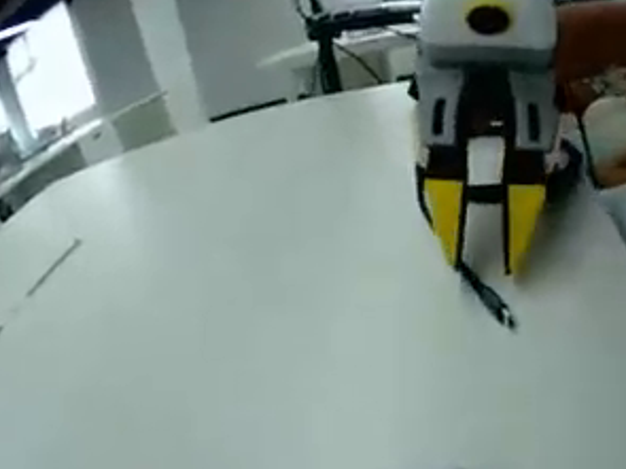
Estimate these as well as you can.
Input: camera to point [450, 11] distance pls
(Unit: centimetres) No need to be exact. Reply in plain English.
Output: Maybe 21 centimeters.
Input: Range to point [588, 41]? (Unit: centimetres) No need to be exact. Reply in plain English.
Output: Looks like 29 centimeters.
Input: Between point [172, 71] and point [584, 28], what's closest to the camera? Reply in plain English.
Output: Going with point [584, 28].
Input: Which is closer to the camera if you compare point [92, 408] and point [47, 325]? Reply in plain English.
Output: I'd say point [92, 408].
Input: How far is point [584, 28] located from point [92, 408]? (Unit: centimetres) No need to be exact. Reply in plain English.
Output: That's roughly 45 centimeters.
Input: What is the distance between point [172, 71] and point [349, 332], measured point to point? (Unit: centimetres) No need to be exact. Reply in plain English.
Output: Close to 480 centimeters.
Input: What's the distance between point [47, 325] and point [450, 11]? (Unit: centimetres) No need to be exact. Reply in plain English.
Output: I get 41 centimeters.
